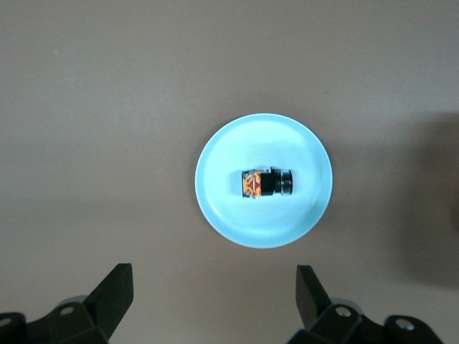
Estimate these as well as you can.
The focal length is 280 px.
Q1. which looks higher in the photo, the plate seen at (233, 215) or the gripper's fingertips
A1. The plate seen at (233, 215)

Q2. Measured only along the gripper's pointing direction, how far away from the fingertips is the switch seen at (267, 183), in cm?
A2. ~20.3 centimetres

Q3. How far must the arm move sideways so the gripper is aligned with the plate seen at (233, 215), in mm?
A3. 12 millimetres to the right

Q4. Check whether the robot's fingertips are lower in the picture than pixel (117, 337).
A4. No

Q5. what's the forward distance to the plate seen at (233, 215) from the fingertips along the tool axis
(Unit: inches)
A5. ~9.2 inches

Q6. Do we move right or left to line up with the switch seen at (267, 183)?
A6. Right

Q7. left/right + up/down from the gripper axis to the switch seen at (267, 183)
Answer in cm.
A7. 5.7 centimetres to the right, 3.3 centimetres up

